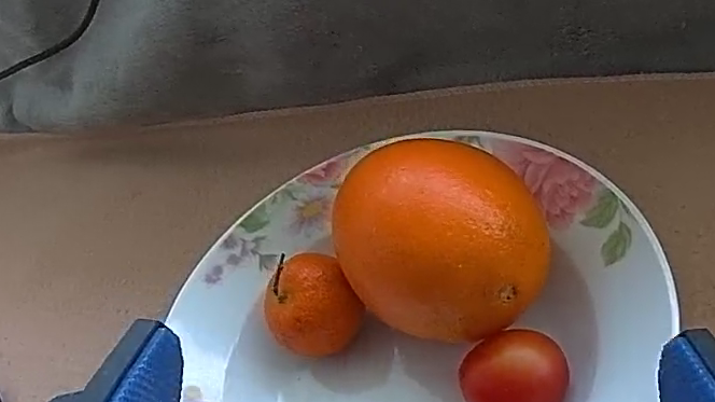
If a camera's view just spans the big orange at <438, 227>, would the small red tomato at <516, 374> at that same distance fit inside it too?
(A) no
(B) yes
(B)

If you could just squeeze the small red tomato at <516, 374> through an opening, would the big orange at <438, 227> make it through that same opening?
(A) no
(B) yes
(A)

